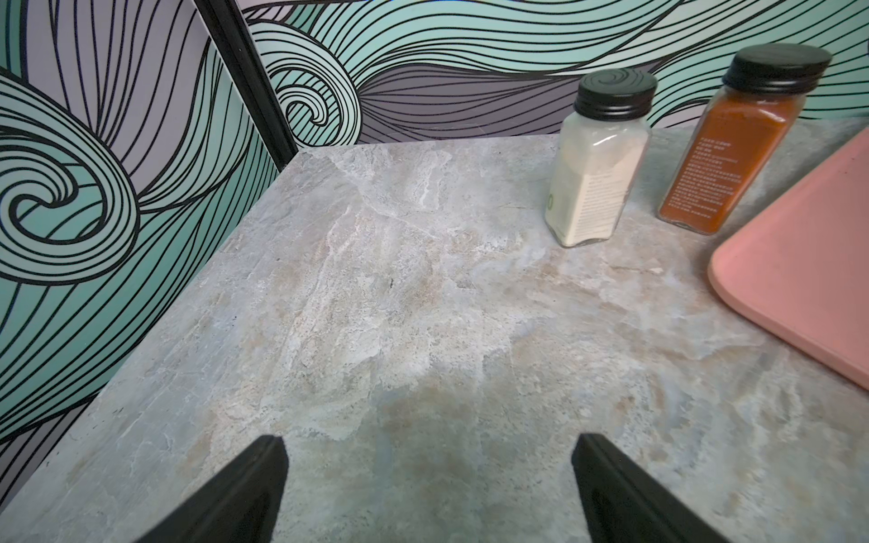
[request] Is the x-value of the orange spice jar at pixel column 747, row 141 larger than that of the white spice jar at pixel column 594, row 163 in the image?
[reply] Yes
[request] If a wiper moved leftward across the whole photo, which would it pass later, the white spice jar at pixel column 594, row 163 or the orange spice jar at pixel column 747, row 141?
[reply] The white spice jar
